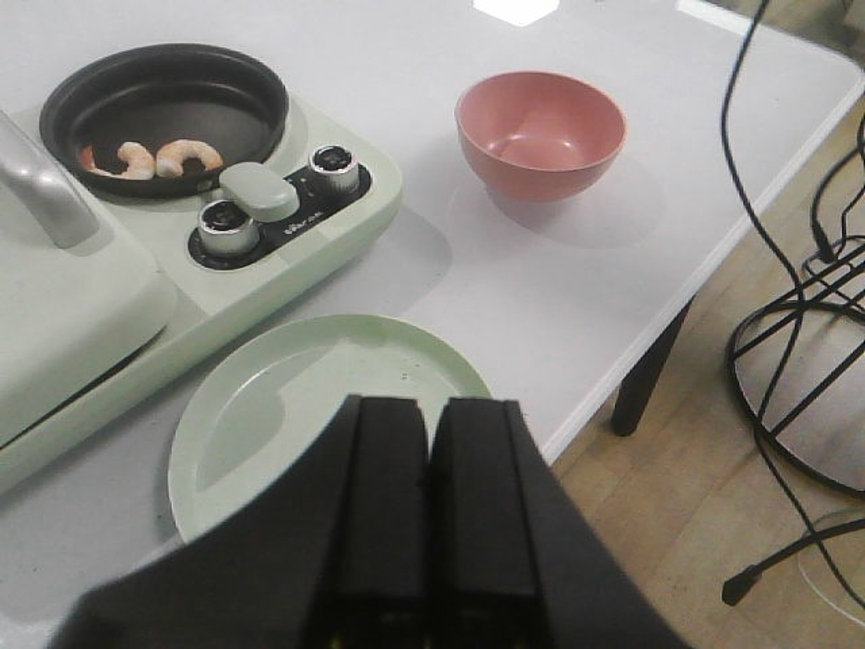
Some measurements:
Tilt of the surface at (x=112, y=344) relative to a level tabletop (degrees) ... 85 degrees
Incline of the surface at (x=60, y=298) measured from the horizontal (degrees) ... 7 degrees
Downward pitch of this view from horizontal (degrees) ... 52 degrees
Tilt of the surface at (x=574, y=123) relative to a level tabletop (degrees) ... 58 degrees
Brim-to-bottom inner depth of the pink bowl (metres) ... 0.049 m
